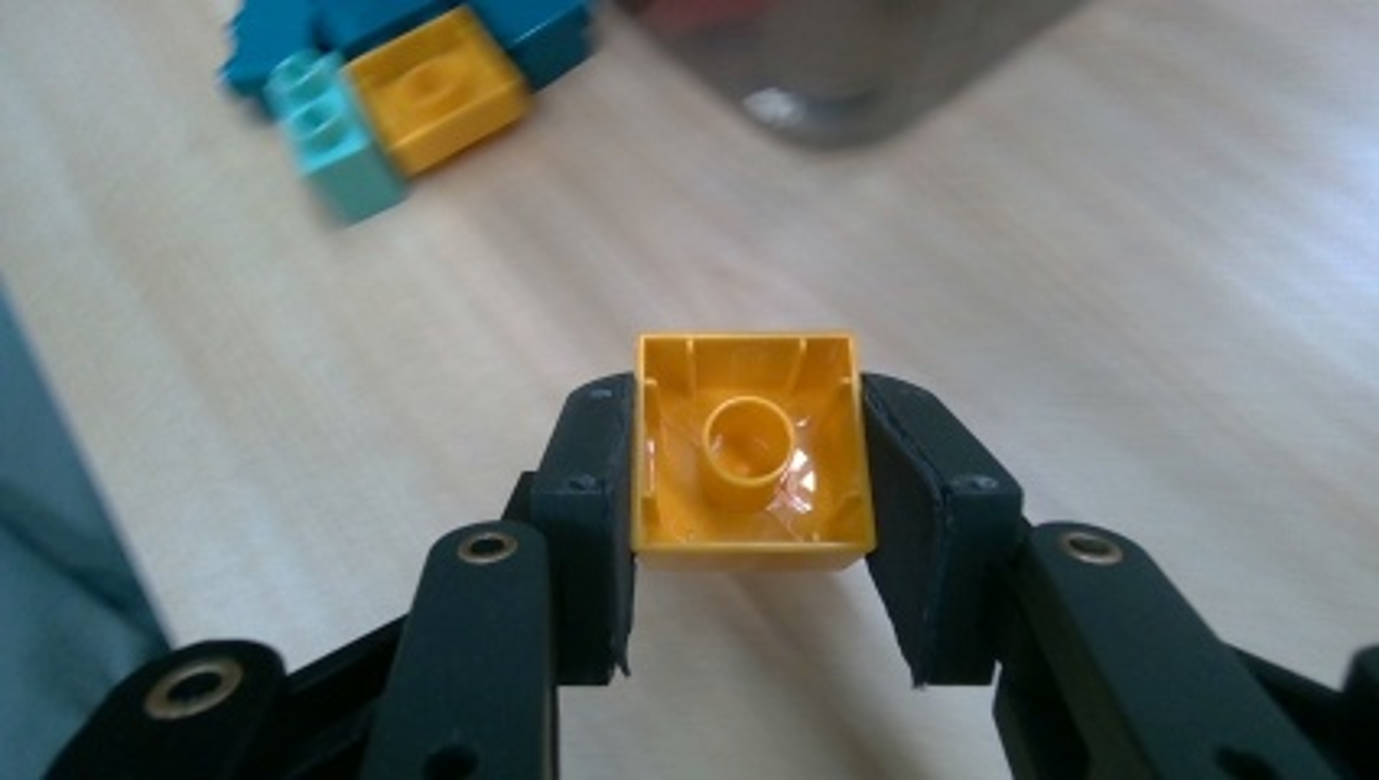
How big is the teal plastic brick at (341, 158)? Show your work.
Actual size ~ 3.8 cm
Endpoints: (289, 57), (370, 213)
Apparent size = sqrt((370 - 289)**2 + (213 - 57)**2) = 176 px
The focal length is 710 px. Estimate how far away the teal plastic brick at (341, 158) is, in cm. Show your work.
Distance = focal length * actual size / apparent size = 710 * 3.8 / 176 = 15.3 cm
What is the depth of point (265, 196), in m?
0.172
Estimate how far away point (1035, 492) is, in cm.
13.0
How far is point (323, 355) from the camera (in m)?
0.153
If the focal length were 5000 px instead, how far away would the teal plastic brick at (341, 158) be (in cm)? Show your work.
Distance = focal length * actual size / apparent size = 5000 * 3.8 / 176 = 108.0 cm
